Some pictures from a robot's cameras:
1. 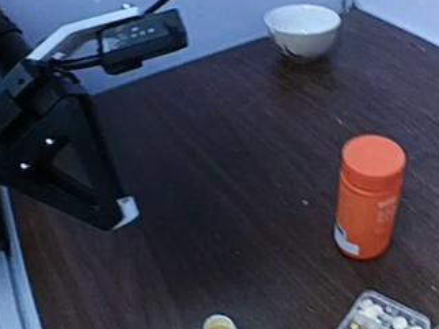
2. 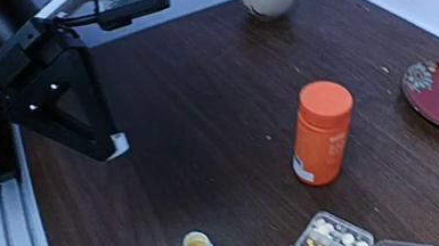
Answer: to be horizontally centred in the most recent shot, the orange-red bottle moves left.
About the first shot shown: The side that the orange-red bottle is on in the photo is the right.
